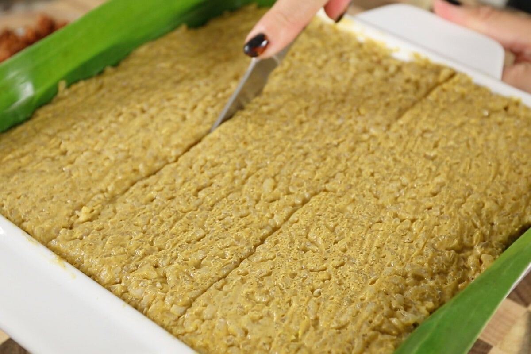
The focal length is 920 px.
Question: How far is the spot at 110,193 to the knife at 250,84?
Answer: 10.2 cm

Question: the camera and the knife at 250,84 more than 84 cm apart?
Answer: No

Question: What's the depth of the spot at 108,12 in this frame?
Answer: 51.7 cm

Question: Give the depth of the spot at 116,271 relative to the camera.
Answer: 40.8 cm

